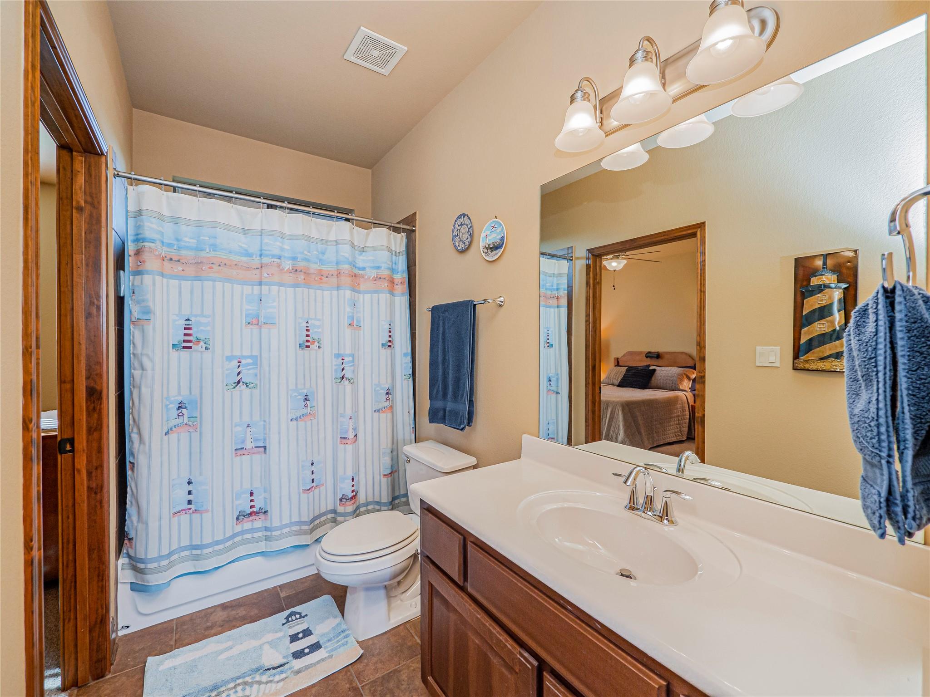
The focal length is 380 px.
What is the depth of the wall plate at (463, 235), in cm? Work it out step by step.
Opposite edges: (462, 213), (462, 252)
Physical span ≈ 21.5 cm
Span in pixels = 252 − 213 = 39 px
Depth = focal length × physical span ÷ span in pixels = 380 × 21.5 ÷ 39 = 209.5 cm
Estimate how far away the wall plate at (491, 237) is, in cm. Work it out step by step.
Opposite edges: (494, 218), (492, 261)
Physical span ≈ 21.1 cm
Span in pixels = √((494 − 492)² + (261 − 218)²) = 43 px
Depth = focal length × physical span ÷ span in pixels = 380 × 21.1 ÷ 43 = 186.5 cm
